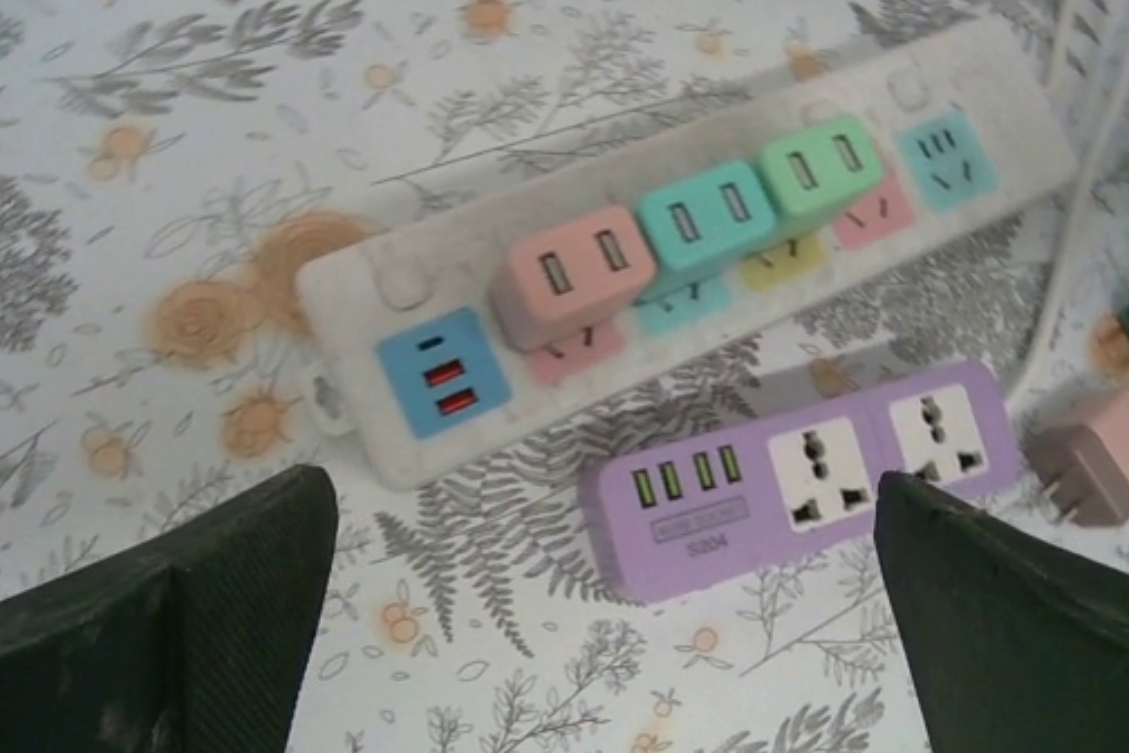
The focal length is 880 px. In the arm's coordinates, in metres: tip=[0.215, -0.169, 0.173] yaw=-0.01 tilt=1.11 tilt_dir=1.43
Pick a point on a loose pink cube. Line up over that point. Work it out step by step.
Loose pink cube: at (1105, 465)
Going straight down, the gripper lands at: (486, 533)
Error right in the picture ≈ 0.235 m
Error up in the picture ≈ 0.028 m
Picture right, in the arm's axes = (cos(yaw), sin(yaw)) = (cos(-0.01), sin(-0.01)) = (1.000, -0.010)
Picture up, in the arm's axes = (-sin(yaw), cos(yaw)) = (0.010, 1.000)
Move = error right × picture right + error up × picture up = 0.235 × (1.000, -0.010) + 0.028 × (0.010, 1.000) = (0.235, 0.026) m
Goal = tip + move = (0.215, -0.169) + (0.235, 0.026) = (0.450, -0.143) m
Length of the move = √(0.235² + 0.026²) = 0.236 m
Already lined up (within 0.02 m)? 0.236 ≥ 0.02, so no
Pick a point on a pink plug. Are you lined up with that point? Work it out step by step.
Pink plug: at (576, 270)
Going straight down, the gripper lands at: (486, 533)
Error right in the picture ≈ 0.013 m
Error up in the picture ≈ 0.069 m
Picture right, in the arm's axes = (cos(yaw), sin(yaw)) = (cos(-0.01), sin(-0.01)) = (1.000, -0.010)
Picture up, in the arm's axes = (-sin(yaw), cos(yaw)) = (0.010, 1.000)
Move = error right × picture right + error up × picture up = 0.013 × (1.000, -0.010) + 0.069 × (0.010, 1.000) = (0.014, 0.069) m
Goal = tip + move = (0.215, -0.169) + (0.014, 0.069) = (0.229, -0.100) m
Length of the move = √(0.014² + 0.069²) = 0.070 m
Lined up (within 0.02 m)? 0.070 ≥ 0.02, so no
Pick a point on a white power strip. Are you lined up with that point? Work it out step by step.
White power strip: at (1018, 95)
Going straight down, the gripper lands at: (486, 533)
Error right in the picture ≈ 0.203 m
Error up in the picture ≈ 0.176 m
Picture right, in the arm's axes = (cos(yaw), sin(yaw)) = (cos(-0.01), sin(-0.01)) = (1.000, -0.010)
Picture up, in the arm's axes = (-sin(yaw), cos(yaw)) = (0.010, 1.000)
Move = error right × picture right + error up × picture up = 0.203 × (1.000, -0.010) + 0.176 × (0.010, 1.000) = (0.205, 0.174) m
Goal = tip + move = (0.215, -0.169) + (0.205, 0.174) = (0.420, 0.005) m
Length of the move = √(0.205² + 0.174²) = 0.269 m
Lined up (within 0.02 m)? 0.269 ≥ 0.02, so no
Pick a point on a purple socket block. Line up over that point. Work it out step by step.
Purple socket block: at (829, 476)
Going straight down, the gripper lands at: (486, 533)
Error right in the picture ≈ 0.115 m
Error up in the picture ≈ 0.020 m
Picture right, in the arm's axes = (cos(yaw), sin(yaw)) = (cos(-0.01), sin(-0.01)) = (1.000, -0.010)
Picture up, in the arm's axes = (-sin(yaw), cos(yaw)) = (0.010, 1.000)
Move = error right × picture right + error up × picture up = 0.115 × (1.000, -0.010) + 0.020 × (0.010, 1.000) = (0.115, 0.019) m
Goal = tip + move = (0.215, -0.169) + (0.115, 0.019) = (0.330, -0.150) m
Length of the move = √(0.115² + 0.019²) = 0.117 m
Already lined up (within 0.02 m)? 0.117 ≥ 0.02, so no
